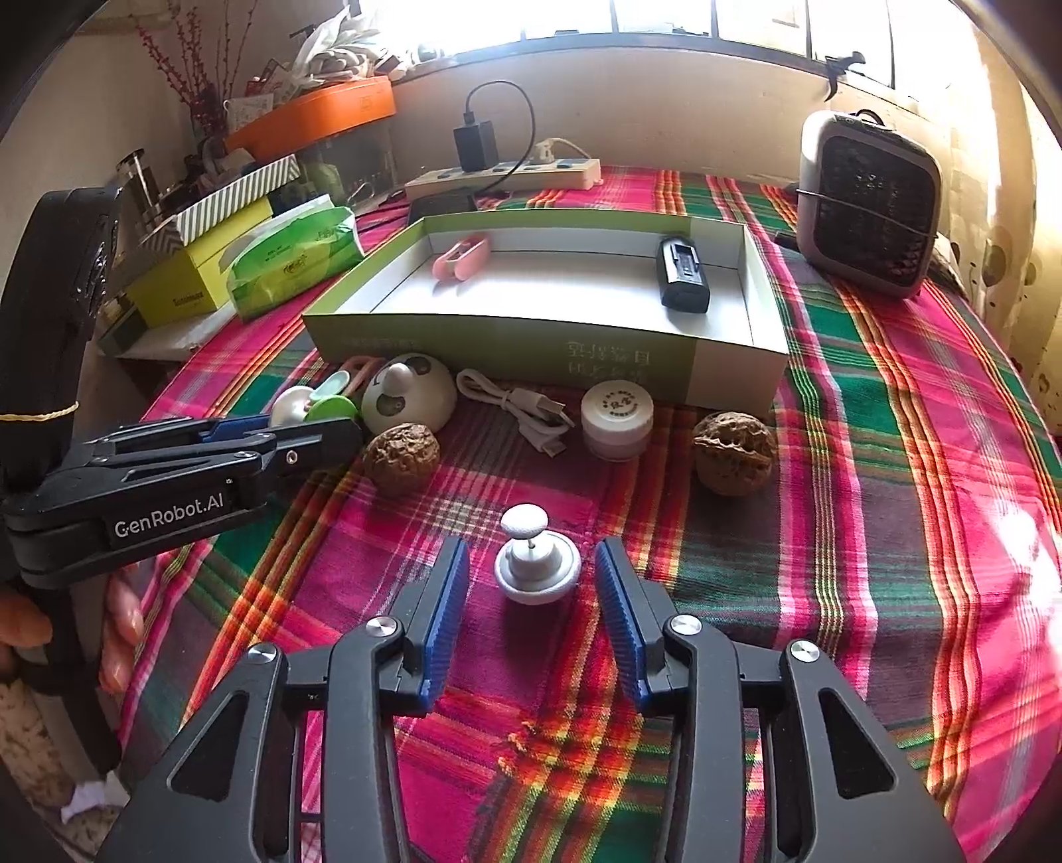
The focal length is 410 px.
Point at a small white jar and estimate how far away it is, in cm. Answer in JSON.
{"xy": [617, 409], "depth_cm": 14.5}
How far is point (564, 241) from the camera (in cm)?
26.7
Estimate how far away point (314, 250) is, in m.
0.295
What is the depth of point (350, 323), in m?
0.191
